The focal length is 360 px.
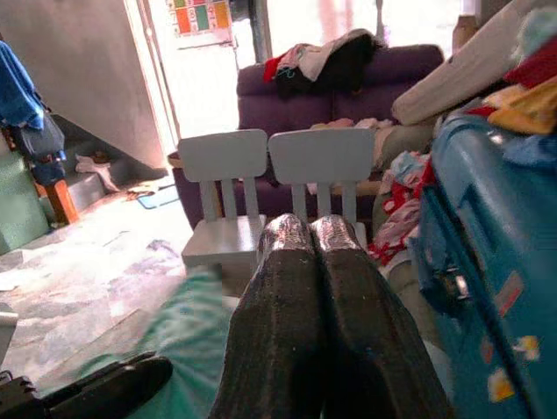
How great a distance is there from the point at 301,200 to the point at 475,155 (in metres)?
0.82

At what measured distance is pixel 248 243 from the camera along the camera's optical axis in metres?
1.27

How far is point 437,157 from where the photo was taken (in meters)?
0.64

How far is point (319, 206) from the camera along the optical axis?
1.28 m

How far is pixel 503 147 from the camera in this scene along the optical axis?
47.4cm

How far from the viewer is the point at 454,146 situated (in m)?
0.56

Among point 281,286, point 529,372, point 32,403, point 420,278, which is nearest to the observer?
point 281,286

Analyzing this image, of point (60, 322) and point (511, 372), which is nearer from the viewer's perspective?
point (511, 372)

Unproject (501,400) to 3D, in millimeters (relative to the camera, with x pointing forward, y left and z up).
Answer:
(319, -200, -171)

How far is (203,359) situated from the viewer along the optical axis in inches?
10.44

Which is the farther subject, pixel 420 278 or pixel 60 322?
pixel 60 322

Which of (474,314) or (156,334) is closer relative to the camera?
(156,334)

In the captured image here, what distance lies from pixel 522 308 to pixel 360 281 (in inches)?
12.21

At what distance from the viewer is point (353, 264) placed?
0.07 meters

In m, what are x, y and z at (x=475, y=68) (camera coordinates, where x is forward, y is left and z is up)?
(1.008, -0.570, 0.409)

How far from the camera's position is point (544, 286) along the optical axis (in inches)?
11.27

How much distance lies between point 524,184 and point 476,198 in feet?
0.20

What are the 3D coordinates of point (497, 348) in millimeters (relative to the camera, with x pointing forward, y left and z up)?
(337, -209, -132)

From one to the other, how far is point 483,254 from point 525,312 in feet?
0.36

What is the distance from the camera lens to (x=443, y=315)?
1.733 feet

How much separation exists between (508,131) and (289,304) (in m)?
0.59

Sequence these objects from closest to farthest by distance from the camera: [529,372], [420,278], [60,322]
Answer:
[529,372] → [420,278] → [60,322]

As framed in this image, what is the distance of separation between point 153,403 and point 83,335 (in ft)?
4.47
